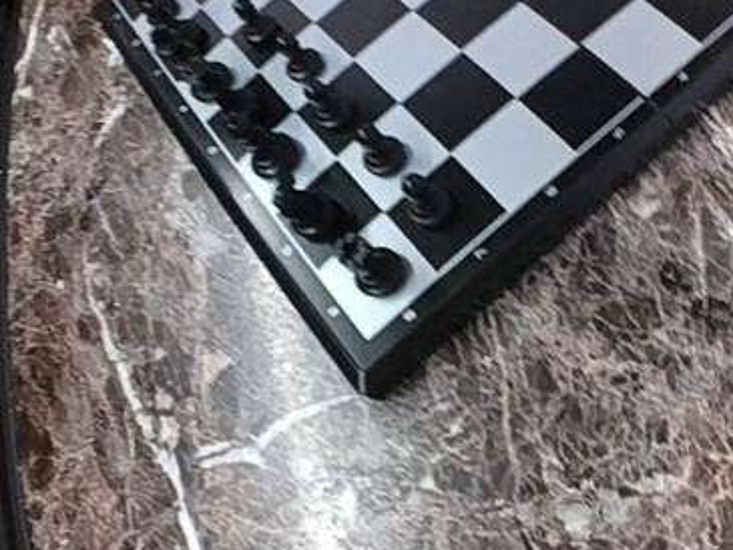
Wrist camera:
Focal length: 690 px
1. Is the spot at pixel (324, 69) nearer to the camera than the spot at pixel (625, 524), or the other way round? Answer in a sentence.
That would be the spot at pixel (625, 524).
2. From the camera, how far is the spot at pixel (509, 336)? Give it in cm. No need to be exact. Answer in a sentence.
I'd estimate 23 centimetres.
3. How far away from the viewer does the spot at pixel (59, 69) sit? Give it in cm. No need to be exact. Answer in a sentence.
It's about 37 centimetres away.
4. Along the viewing direction, how far away is the spot at pixel (541, 175)? Give it in cm. No need to be exact. Answer in a sentence.
I'd estimate 23 centimetres.
5. Give the 3D distance separating the spot at pixel (324, 69) and the spot at pixel (625, 524). Give it in cm. No need to be exact. Tell me briefly.
21 centimetres or so.
